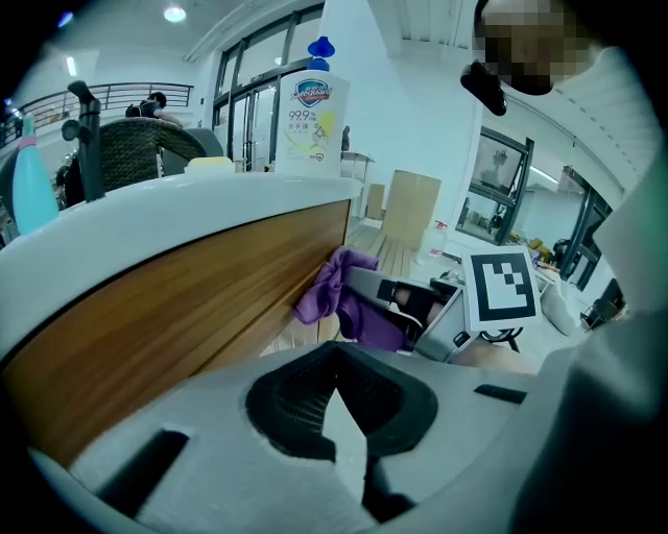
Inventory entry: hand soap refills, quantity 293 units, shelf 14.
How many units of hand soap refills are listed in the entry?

The entry lists 293 units of hand soap refills.

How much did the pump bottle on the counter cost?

The photo doesn't show what the bottle cost, so I can't tell.

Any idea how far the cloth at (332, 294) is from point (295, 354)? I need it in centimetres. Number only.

9.4

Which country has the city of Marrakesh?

Marrakesh is in Morocco.

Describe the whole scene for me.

This is a wide-angle view of a bright indoor space with white walls, large dark-framed windows and a white counter with a wooden front. Bottles stand on the counter, and a purple cloth hangs near a device carrying a black-and-white square marker. Part of a gripper fills the bottom of the picture, and a person is visible in the background at the upper left.

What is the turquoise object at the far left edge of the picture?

It looks like a turquoise bottle.

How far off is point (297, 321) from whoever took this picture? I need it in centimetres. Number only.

19.2

